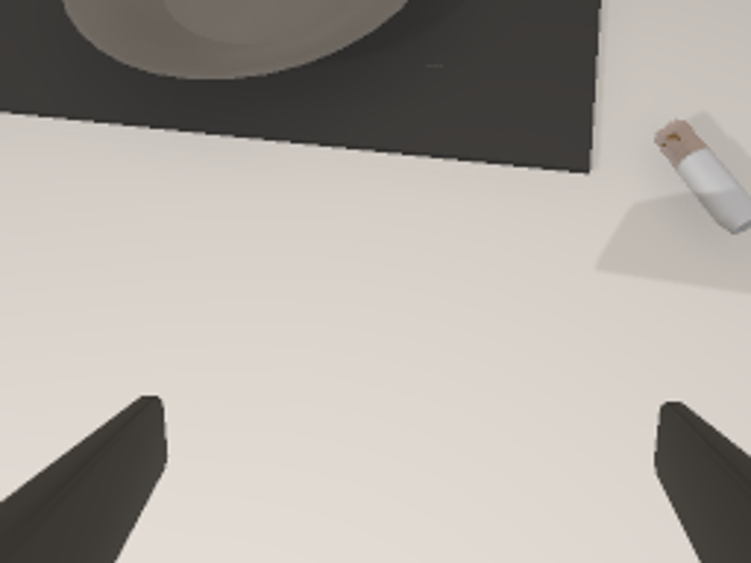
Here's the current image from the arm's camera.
- Determine if the end effector, advanced 5 cm along its pointing direction, would still be short of the plug. Return a boolean.
- True
- If we only count the gripper's forward direction, how far is point column 171, row 7 from the fingertips? Use cm.
- 20.4 cm
- do i go right to grab the plug? Return a boolean.
- True
- Should the TCP slide left or right to align with point column 171, row 7?
- Left
- quick one: wrist camera frame, up or down for the fingers to point at point column 171, row 7
- Up
- Looking at this photo, what's the depth of point column 397, row 335? Use cm.
- 22.2 cm
- Where is point column 397, row 335 left-right relative to the gripper fingers, and how far? Use cm.
- Left: 0.5 cm
